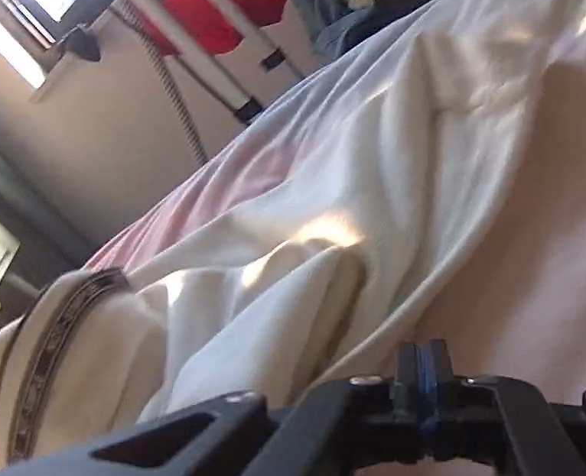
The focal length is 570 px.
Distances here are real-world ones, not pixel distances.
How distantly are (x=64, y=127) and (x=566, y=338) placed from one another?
167.1 cm

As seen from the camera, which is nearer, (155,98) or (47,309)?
(47,309)

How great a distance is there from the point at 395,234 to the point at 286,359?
6.3 centimetres

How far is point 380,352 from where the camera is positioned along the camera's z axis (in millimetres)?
181

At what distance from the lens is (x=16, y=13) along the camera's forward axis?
1.509m

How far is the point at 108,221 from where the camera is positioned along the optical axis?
1.761 m

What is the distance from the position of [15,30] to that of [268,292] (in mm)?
1686

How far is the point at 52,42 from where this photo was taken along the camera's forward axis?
1556 mm

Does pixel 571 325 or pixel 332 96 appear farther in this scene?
pixel 332 96

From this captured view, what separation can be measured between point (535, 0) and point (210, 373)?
0.868 ft

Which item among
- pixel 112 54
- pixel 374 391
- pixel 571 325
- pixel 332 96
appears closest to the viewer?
pixel 374 391

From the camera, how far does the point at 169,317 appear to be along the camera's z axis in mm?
258

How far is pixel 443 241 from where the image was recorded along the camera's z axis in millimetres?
202

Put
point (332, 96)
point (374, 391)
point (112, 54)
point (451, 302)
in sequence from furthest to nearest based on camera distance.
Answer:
point (112, 54) > point (332, 96) > point (451, 302) > point (374, 391)

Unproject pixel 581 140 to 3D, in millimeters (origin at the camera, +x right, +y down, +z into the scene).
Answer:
(110, -38, 197)

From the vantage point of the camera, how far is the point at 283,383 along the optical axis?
0.178m

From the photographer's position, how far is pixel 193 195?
0.416 m

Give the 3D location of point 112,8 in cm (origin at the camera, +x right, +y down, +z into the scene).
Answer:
(-50.9, -59.8, 139.6)

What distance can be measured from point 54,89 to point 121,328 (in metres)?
1.512

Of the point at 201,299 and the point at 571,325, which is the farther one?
the point at 201,299

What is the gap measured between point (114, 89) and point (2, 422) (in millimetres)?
1409

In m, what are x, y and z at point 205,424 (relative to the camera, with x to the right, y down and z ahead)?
(-0.015, 0.029, 0.087)

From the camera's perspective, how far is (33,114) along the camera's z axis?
1.577 metres
